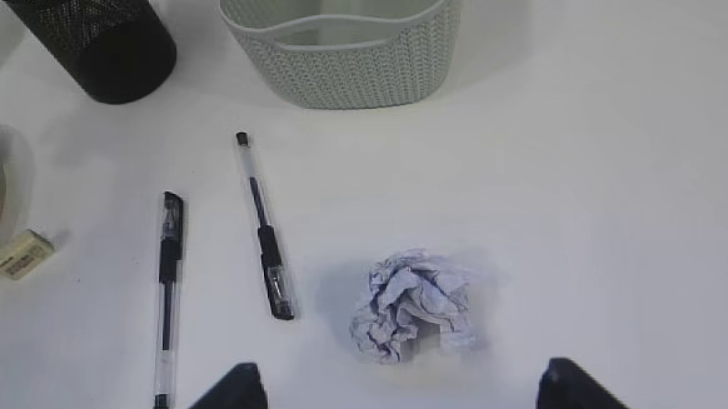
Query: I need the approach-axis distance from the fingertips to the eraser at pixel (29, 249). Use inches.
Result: approximately 11.1 inches
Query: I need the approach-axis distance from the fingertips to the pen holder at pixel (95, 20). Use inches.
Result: approximately 13.6 inches
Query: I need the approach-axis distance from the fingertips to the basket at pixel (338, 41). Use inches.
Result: approximately 11.2 inches
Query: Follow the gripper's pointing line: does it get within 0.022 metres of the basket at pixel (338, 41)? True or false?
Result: false
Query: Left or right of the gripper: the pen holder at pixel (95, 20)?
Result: left
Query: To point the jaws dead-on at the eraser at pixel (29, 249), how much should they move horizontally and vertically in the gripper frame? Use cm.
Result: left 23.9 centimetres and down 9.6 centimetres
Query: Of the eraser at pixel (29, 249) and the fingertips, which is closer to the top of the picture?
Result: the eraser at pixel (29, 249)
